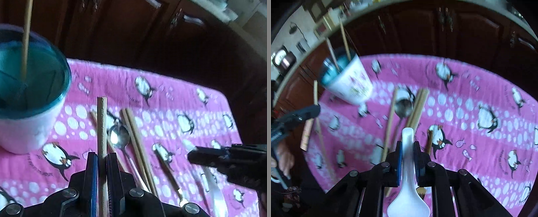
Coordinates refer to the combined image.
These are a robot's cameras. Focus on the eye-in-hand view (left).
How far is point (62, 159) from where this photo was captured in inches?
9.14

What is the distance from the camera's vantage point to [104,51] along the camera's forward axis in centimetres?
81.2

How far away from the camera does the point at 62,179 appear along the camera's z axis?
21.5cm

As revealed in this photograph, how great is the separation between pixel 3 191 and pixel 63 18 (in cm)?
65.3

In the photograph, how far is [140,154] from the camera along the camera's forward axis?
29.5cm

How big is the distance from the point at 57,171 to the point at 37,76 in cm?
13.0

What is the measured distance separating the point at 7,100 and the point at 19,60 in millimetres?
53

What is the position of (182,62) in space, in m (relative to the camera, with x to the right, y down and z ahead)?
(0.305, -0.275, 1.046)

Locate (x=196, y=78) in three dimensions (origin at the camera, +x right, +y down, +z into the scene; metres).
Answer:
(0.413, -0.194, 1.125)

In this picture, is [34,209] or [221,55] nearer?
[34,209]

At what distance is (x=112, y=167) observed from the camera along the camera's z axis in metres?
0.103

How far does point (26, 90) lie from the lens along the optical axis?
185 millimetres

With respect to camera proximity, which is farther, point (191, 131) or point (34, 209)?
point (191, 131)

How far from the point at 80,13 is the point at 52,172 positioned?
2.051ft

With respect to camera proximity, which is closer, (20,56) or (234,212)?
(20,56)

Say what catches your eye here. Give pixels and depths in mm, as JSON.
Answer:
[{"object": "brown-handled utensil", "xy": [166, 167], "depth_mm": 312}, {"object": "metal spoon", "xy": [119, 135], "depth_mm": 306}, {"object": "light wooden chopstick", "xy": [102, 126], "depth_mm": 117}, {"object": "white floral holder", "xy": [21, 103], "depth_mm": 184}]

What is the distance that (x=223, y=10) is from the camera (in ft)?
3.322

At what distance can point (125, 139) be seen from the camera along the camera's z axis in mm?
307
